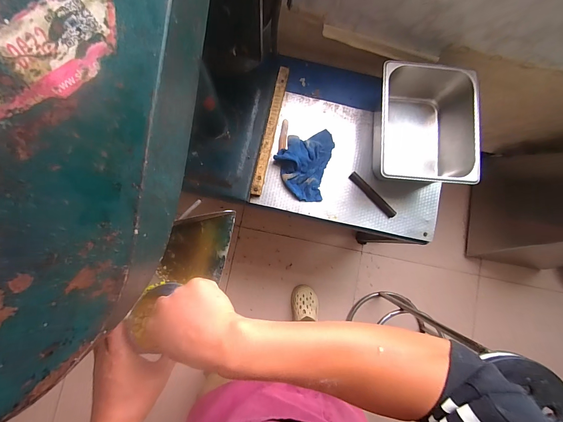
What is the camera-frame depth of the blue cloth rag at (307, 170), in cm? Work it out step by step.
Edge pixels: (319, 131), (319, 202)
Physical size across the view ≈ 21.1 cm
Size in the image = 202 − 131 = 71 px
Focal length ≈ 280 px
Depth = focal length × physical size / size in the image = 280 × 21.1 / 71 = 83.2 cm
